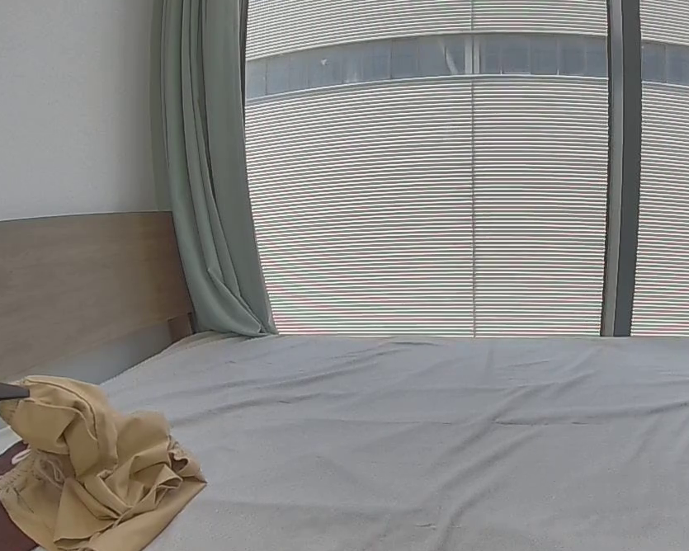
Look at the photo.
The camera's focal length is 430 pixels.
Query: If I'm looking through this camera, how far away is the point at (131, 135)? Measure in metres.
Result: 1.60
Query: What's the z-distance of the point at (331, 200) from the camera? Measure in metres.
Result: 1.63
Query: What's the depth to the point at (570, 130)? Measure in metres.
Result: 1.37
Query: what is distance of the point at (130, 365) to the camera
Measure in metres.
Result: 1.44
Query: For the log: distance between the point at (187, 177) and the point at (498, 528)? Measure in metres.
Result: 1.54
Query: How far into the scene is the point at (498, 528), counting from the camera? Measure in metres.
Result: 0.43
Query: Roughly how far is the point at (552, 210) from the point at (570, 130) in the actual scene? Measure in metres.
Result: 0.30
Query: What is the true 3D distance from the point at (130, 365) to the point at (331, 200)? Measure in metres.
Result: 0.90
